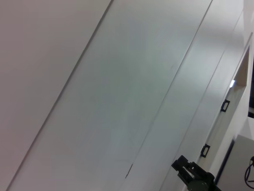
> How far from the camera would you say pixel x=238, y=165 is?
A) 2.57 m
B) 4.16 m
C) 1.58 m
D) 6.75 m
C)
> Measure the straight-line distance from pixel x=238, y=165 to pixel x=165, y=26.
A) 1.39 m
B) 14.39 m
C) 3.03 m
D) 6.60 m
A)
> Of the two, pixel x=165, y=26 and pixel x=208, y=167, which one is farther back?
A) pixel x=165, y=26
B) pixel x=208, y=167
B)
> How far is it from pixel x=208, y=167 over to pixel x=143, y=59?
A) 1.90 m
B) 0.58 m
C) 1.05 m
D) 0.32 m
C)
